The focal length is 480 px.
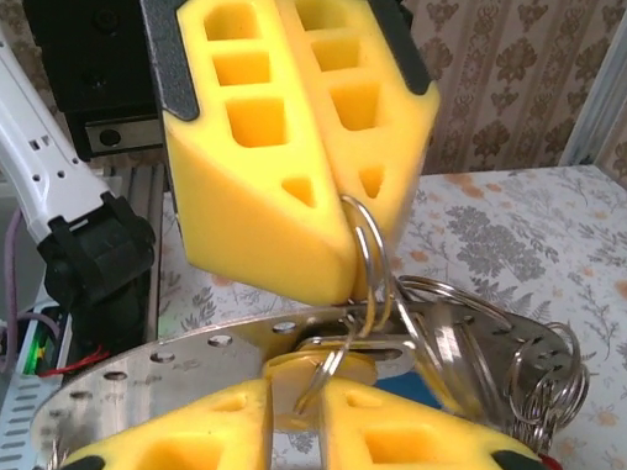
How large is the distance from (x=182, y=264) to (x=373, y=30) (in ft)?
1.66

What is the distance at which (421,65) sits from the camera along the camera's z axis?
9.2cm

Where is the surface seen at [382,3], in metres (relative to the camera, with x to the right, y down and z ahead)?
(0.014, -0.048, 0.098)

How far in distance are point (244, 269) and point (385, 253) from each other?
2.6cm

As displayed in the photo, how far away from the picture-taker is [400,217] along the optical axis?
81 millimetres

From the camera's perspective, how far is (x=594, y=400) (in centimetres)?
46.7

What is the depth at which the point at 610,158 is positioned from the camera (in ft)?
2.78

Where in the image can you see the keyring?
(370, 272)

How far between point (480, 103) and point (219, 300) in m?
0.54

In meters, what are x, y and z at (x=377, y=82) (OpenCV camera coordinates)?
(0.012, -0.028, 0.089)

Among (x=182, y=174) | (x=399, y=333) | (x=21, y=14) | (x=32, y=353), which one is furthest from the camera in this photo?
(x=21, y=14)

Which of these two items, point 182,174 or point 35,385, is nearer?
point 182,174

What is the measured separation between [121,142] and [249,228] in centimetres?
8.2

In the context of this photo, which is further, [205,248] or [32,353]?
[32,353]

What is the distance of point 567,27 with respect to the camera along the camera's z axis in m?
0.73

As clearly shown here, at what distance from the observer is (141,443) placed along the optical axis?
0.07m

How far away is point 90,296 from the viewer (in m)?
0.38

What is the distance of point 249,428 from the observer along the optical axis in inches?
2.80
